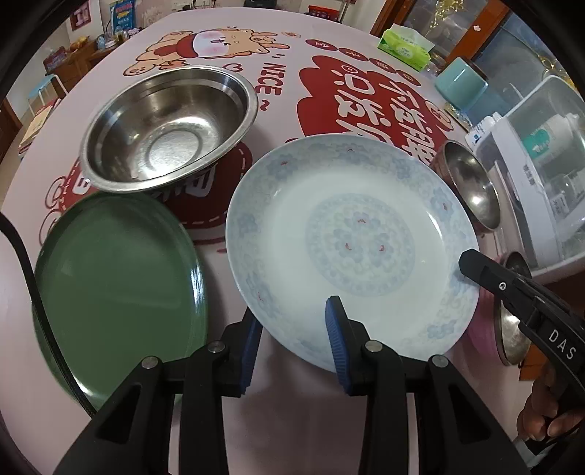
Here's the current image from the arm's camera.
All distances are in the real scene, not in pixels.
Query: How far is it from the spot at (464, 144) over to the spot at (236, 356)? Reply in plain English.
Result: Straight line: 464 mm.
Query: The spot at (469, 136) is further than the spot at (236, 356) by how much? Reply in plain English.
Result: 218 mm, approximately.
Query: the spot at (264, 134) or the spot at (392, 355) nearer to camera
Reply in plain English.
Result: The spot at (392, 355) is the nearer one.
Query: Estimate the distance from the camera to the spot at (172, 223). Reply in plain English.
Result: The spot at (172, 223) sits about 136 mm away.
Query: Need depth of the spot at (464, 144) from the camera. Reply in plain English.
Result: The camera is 290 mm from the spot at (464, 144).
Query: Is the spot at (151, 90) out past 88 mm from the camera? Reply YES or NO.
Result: YES
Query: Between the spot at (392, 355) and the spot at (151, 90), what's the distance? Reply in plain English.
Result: Straight line: 259 mm.
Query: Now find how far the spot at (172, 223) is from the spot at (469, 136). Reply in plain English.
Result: About 497 mm.
